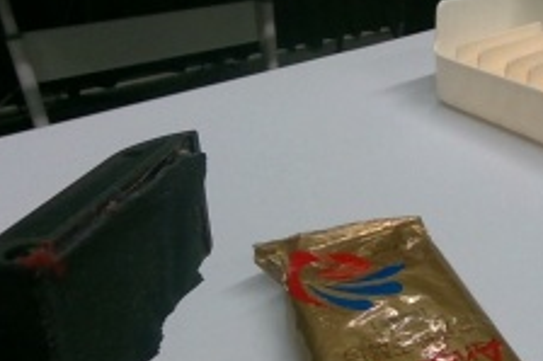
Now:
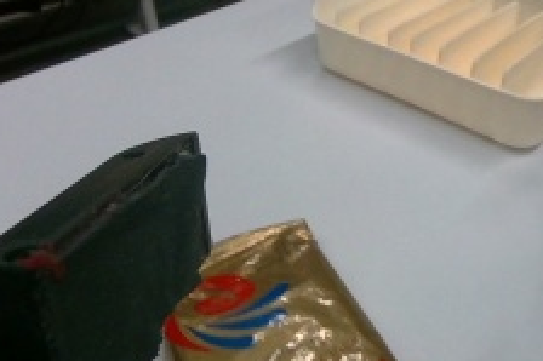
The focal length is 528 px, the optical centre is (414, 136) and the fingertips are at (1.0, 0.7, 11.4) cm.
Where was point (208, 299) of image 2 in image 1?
[328, 268]
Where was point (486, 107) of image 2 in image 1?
out of view
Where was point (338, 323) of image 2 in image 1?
[450, 302]
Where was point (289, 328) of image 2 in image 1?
[404, 299]
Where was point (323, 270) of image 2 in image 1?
[436, 259]
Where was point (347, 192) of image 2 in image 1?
[460, 204]
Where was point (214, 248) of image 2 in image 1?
[335, 230]
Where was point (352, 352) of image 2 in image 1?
[464, 328]
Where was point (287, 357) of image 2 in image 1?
[401, 322]
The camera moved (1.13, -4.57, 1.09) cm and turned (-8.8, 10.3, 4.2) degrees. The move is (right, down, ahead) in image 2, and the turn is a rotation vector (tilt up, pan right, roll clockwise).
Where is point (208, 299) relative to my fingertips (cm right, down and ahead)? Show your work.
Same point in image 1: (328, 268)
Lens distortion: small
Corrected for the turn = (328, 268) rotated by (8.8, -10.3, -4.2) degrees = (238, 198)
Disparity in y = 198 - 299 = -101 px
Pixels from centre = 198 - 136 = 62 px
Depth = (focal length * move down - pixels from centre * move ahead) / disparity = (528 * (-4.57) - 62 * 1.09) / (-101) = (-2412.96 - 67.58) / (-101) = -2480.54 / (-101) = 24.6 cm
Right of the camera = (x - centre x) * depth / focal length = (208 - 414) * 24.6 / 528 = -9.6 cm
Down from the camera = (y - centre y) * depth / focal length = (299 - 136) * 24.6 / 528 = 7.6 cm
From the fingertips = (right, down, depth) - fingertips = (-9.6, 7.6, 24.6) - (1.0, 0.7, 11.4) = (-10.6, 6.9, 13.2) cm
Would closing now pinch that exact spot? no
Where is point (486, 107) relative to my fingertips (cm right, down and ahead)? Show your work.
Same point in image 1: out of view, so can't triangulate
Estimated depth: about 37.4 cm
Right of the camera = (x - centre x) * depth / focal length = (486 - 414) * 37.4 / 528 = 5.1 cm
Down from the camera = (y - centre y) * depth / focal length = (107 - 136) * 37.4 / 528 = -2.1 cm
From the fingertips = (right, down, depth) - fingertips = (5.1, -2.1, 37.4) - (1.0, 0.7, 11.4) = (4.1, -2.8, 26.0) cm
Would closing now pinch that exact spot? no
